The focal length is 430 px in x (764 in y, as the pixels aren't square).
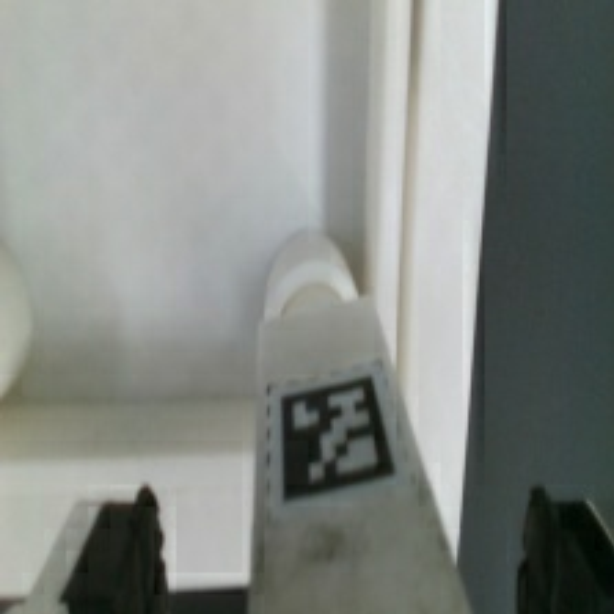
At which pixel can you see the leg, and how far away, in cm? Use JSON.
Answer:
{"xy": [331, 414], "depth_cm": 9.0}

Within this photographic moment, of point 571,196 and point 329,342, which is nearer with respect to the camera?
point 329,342

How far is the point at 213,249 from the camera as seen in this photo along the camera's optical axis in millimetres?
154

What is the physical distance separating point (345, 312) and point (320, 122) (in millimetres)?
52

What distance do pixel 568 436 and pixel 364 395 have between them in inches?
4.97

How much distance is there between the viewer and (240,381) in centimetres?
16.1

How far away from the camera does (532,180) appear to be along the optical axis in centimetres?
15.8

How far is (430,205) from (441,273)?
1.3 cm

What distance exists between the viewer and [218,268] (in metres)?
0.155

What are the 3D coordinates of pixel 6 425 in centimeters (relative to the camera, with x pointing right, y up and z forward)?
(-10.2, -2.3, 15.0)

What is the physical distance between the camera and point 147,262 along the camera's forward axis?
0.503 feet

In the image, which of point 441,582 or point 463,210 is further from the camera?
point 463,210

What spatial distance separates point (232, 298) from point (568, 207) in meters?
0.125

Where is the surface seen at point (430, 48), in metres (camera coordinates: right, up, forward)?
(0.035, 0.041, 0.122)

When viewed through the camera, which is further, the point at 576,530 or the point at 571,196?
the point at 571,196

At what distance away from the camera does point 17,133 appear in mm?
145

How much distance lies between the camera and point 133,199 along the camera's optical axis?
0.150 metres

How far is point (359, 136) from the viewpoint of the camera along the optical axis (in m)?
0.150
